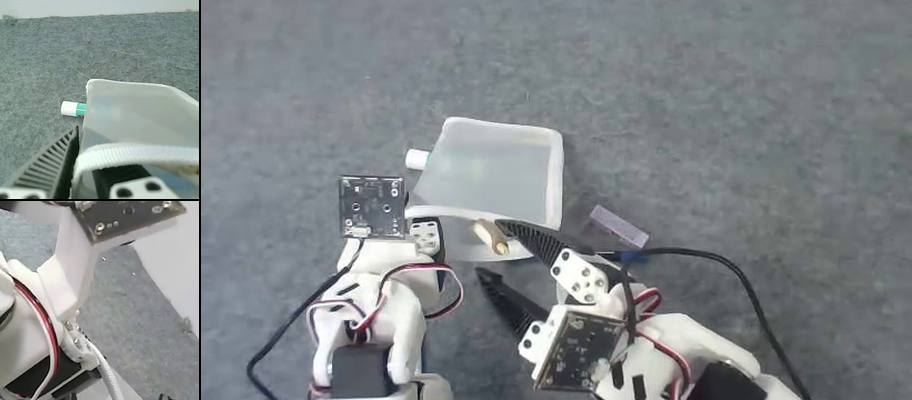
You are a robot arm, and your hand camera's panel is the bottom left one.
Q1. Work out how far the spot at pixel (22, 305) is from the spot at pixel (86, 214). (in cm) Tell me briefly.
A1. Going straight from the spot at pixel (22, 305) to the spot at pixel (86, 214) covers 4.8 centimeters.

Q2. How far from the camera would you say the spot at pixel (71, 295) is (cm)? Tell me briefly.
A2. The spot at pixel (71, 295) has a depth from the camera of 15.0 centimeters.

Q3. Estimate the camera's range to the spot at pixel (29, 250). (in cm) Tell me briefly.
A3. The spot at pixel (29, 250) is at a depth of 52.8 centimeters.

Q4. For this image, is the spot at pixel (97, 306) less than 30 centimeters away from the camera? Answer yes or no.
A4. no

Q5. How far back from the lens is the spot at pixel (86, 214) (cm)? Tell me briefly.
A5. In this image, the depth of the spot at pixel (86, 214) is roughly 13.4 centimeters.

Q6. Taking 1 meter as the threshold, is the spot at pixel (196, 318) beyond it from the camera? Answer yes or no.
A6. no

